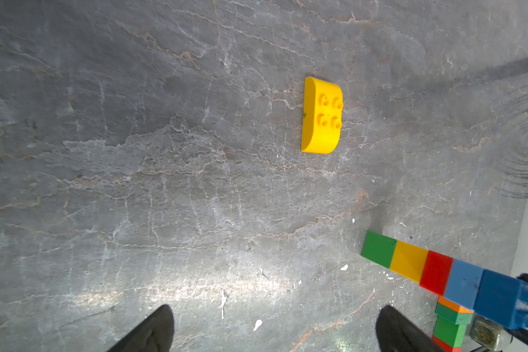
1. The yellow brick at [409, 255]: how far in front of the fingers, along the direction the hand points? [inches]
4.1 inches
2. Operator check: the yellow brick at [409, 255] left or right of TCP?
right
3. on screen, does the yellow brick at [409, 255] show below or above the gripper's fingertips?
above
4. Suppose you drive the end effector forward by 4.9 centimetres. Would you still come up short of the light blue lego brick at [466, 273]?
yes
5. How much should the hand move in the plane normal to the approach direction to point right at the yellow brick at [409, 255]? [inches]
5.4 inches right / 2.5 inches down
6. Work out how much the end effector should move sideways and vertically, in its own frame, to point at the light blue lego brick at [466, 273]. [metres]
0.152 metres right / 0.043 metres down
